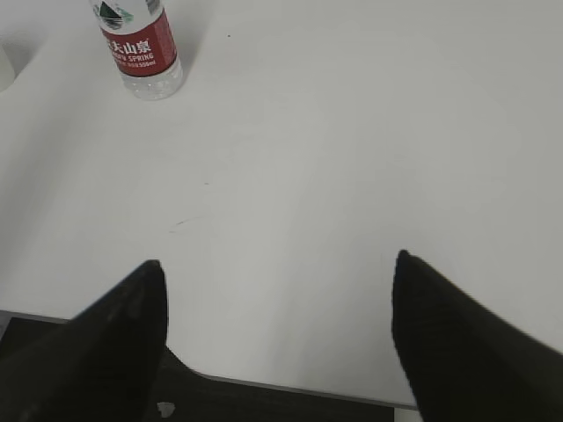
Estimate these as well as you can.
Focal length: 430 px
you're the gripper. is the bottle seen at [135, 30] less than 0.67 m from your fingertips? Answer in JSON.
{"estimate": true}
